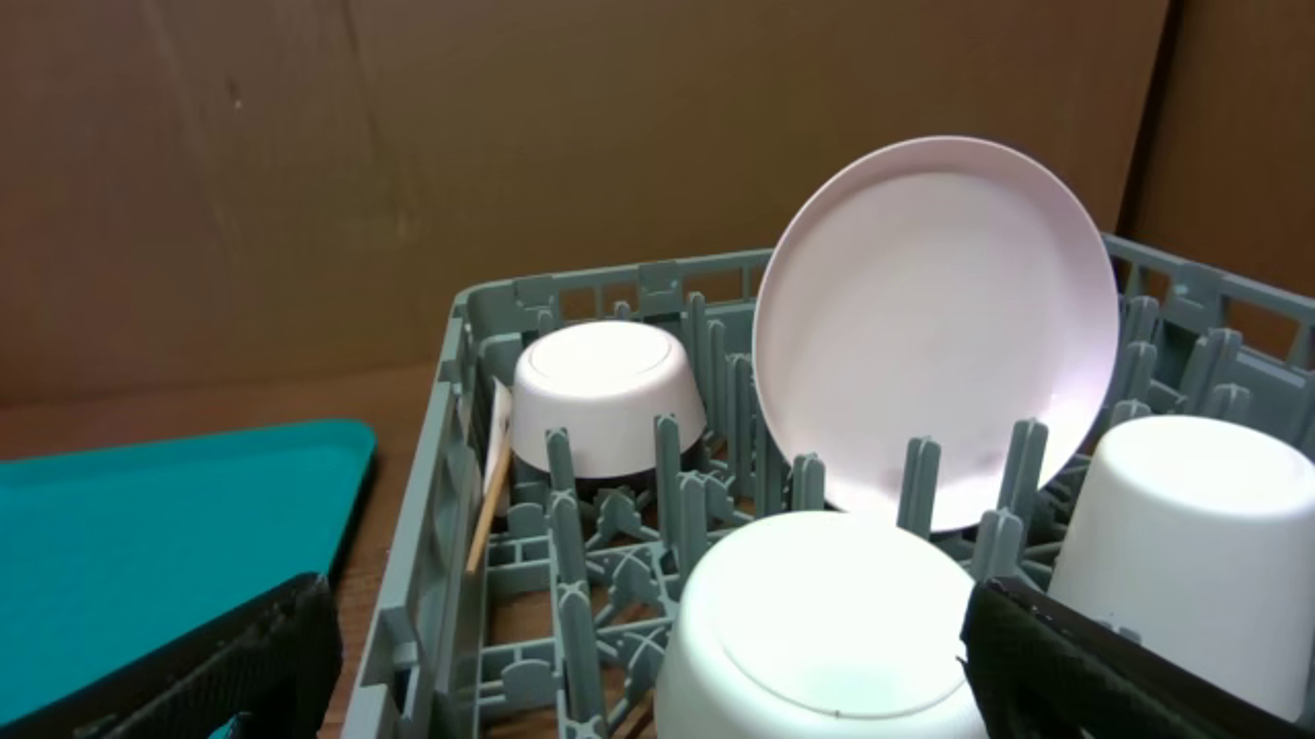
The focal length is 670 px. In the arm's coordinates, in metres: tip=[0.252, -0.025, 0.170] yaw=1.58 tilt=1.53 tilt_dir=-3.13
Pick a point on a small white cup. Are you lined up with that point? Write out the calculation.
Small white cup: pixel (1192, 536)
Where the gripper would land if it went straight down: below the picture
Error right in the picture ≈ 0.159 m
Error up in the picture ≈ 0.088 m
Picture right, in the arm's axes = (cos(yaw), sin(yaw)) = (cos(1.58), sin(1.58)) = (-0.009, 1.000)
Picture up, in the arm's axes = (-sin(yaw), cos(yaw)) = (-1.000, -0.009)
Move = error right × picture right + error up × picture up = 0.159 × (-0.009, 1.000) + 0.088 × (-1.000, -0.009) = (-0.089, 0.158) m
Target = tip + move = (0.252, -0.025) + (-0.089, 0.158) = (0.163, 0.133) m
Distance to move = √((-0.089)² + 0.158²) = 0.181 m
Lined up (within 0.02 m)? 0.181 ≥ 0.02, so no
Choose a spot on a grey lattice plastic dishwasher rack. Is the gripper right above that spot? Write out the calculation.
Grey lattice plastic dishwasher rack: pixel (619, 282)
Where the gripper would land if it went straight down: below the picture
Error right in the picture ≈ -0.034 m
Error up in the picture ≈ 0.405 m
Picture right, in the arm's axes = (cos(yaw), sin(yaw)) = (cos(1.58), sin(1.58)) = (-0.009, 1.000)
Picture up, in the arm's axes = (-sin(yaw), cos(yaw)) = (-1.000, -0.009)
Move = error right × picture right + error up × picture up = -0.034 × (-0.009, 1.000) + 0.405 × (-1.000, -0.009) = (-0.405, -0.038) m
Target = tip + move = (0.252, -0.025) + (-0.405, -0.038) = (-0.153, -0.063) m
Distance to move = √((-0.405)² + (-0.038)²) = 0.407 m
Lined up (within 0.02 m)? 0.407 ≥ 0.02, so no
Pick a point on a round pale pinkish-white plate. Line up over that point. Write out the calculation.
Round pale pinkish-white plate: pixel (935, 331)
Where the gripper would land if it went straight down: below the picture
Error right in the picture ≈ 0.133 m
Error up in the picture ≈ 0.231 m
Picture right, in the arm's axes = (cos(yaw), sin(yaw)) = (cos(1.58), sin(1.58)) = (-0.009, 1.000)
Picture up, in the arm's axes = (-sin(yaw), cos(yaw)) = (-1.000, -0.009)
Move = error right × picture right + error up × picture up = 0.133 × (-0.009, 1.000) + 0.231 × (-1.000, -0.009) = (-0.232, 0.131) m
Target = tip + move = (0.252, -0.025) + (-0.232, 0.131) = (0.020, 0.106) m
Distance to move = √((-0.232)² + 0.131²) = 0.266 m
Lined up already (within 0.02 m)? 0.266 ≥ 0.02, so no
